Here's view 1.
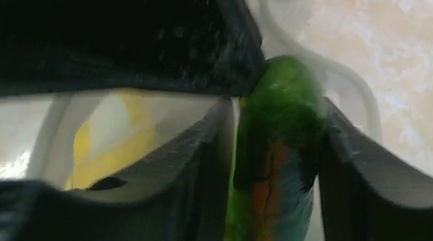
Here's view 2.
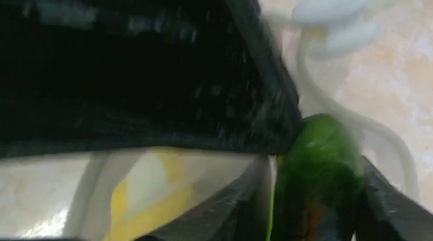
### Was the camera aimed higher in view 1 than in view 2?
no

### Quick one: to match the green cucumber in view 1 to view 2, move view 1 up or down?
down

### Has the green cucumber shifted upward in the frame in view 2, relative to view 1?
no

